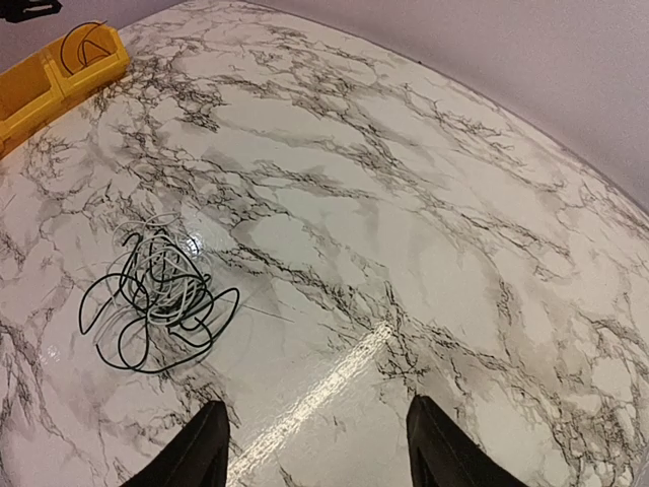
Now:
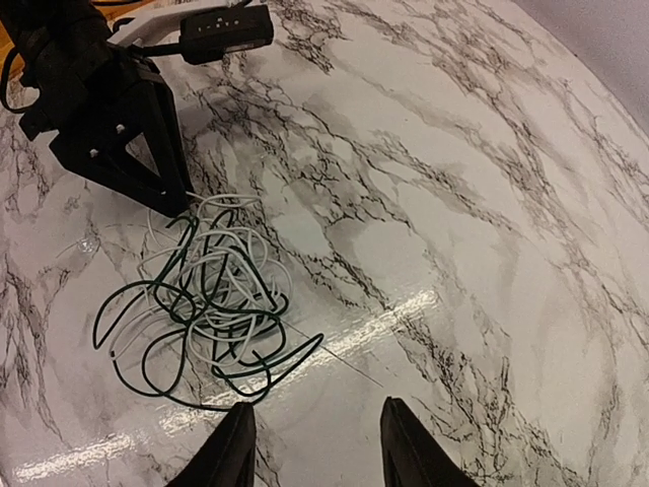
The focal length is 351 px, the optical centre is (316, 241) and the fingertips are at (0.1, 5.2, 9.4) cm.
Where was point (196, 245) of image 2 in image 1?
[143, 249]
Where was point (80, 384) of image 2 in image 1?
[73, 386]
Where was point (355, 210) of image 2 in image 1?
[248, 214]
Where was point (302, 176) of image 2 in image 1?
[208, 202]
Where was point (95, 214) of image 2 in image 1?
[66, 264]
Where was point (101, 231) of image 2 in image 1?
[73, 274]
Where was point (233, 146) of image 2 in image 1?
[158, 196]
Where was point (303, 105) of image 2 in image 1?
[201, 157]
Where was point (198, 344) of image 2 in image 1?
[156, 328]
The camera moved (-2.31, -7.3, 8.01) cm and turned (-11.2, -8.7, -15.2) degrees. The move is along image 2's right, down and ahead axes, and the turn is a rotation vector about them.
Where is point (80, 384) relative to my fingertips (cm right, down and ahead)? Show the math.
Match in image 1: (73, 386)
Lens distortion: too large to triangulate
Depth by eye ~ 17.8 cm
Right of the camera ~ -15.2 cm
Down from the camera ~ 9.2 cm
From the fingertips = (right, down, depth) - fingertips = (-15.2, 9.2, 17.8) - (0.1, 5.2, 9.4) = (-15.3, 4.0, 8.4) cm
Is that point where the fingertips would close? no
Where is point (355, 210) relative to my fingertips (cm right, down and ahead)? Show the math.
Match in image 1: (248, 214)
Lens distortion: small
Corrected for the turn = (248, 214) rotated by (11.2, 8.7, 15.2) degrees = (319, 134)
Shift in y = 134 - 210 = -76 px
Pixels from centre = 134 - 241 = -107 px
Depth = (focal length * move down - pixels from centre * move ahead) / shift = (351 * (-7.3) - (-107) * 8.01) / (-76) = (-2562.3 - (-857.07)) / (-76) = -1705.23 / (-76) = 22.4 cm
Right of the camera = (x - centre x) * depth / focal length = (355 - 316) * 22.4 / 351 = 2.5 cm
Down from the camera = (y - centre y) * depth / focal length = (210 - 241) * 22.4 / 351 = -2.0 cm
From the fingertips = (right, down, depth) - fingertips = (2.5, -2.0, 22.4) - (0.1, 5.2, 9.4) = (2.4, -7.2, 13.0) cm
Is that point where the fingertips would close? no
